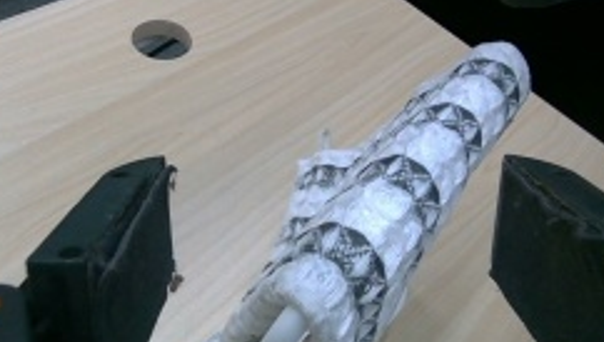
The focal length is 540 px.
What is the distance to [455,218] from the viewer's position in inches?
15.97

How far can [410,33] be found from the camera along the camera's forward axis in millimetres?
528

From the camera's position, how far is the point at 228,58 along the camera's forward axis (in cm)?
44.8

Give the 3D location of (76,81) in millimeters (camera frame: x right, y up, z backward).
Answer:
(-168, 67, -396)

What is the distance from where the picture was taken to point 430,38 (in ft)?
1.738

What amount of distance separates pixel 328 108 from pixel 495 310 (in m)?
0.195

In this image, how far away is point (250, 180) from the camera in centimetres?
38.2

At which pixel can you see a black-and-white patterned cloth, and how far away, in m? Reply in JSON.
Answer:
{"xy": [400, 190], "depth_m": 0.152}

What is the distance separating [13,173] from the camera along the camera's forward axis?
0.341m

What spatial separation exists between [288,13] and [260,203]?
21.3cm

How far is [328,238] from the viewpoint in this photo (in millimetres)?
140

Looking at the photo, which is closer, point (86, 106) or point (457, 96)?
point (457, 96)

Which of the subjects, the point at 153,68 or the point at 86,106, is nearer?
the point at 86,106

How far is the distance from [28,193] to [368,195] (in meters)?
0.266

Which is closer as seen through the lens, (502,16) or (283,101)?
(283,101)

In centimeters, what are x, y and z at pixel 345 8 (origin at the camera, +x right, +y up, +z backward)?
(4.3, 16.0, -52.6)

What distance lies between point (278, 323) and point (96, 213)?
0.067 metres

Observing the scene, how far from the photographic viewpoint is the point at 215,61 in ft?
1.454
